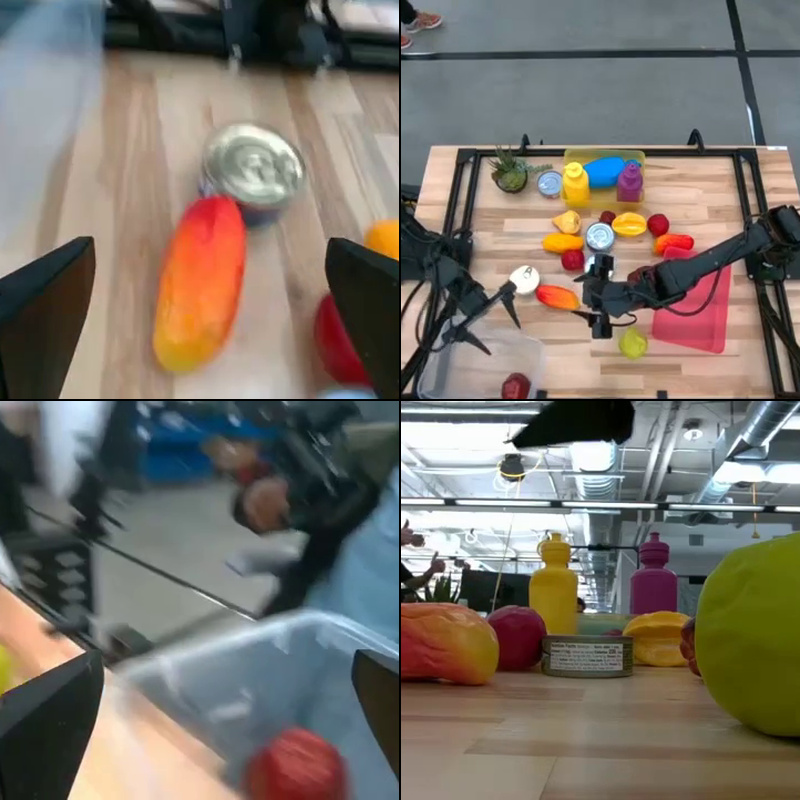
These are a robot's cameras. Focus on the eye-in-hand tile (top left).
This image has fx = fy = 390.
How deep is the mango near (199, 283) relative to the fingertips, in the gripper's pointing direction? 0.105 m
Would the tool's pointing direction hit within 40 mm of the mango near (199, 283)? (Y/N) N
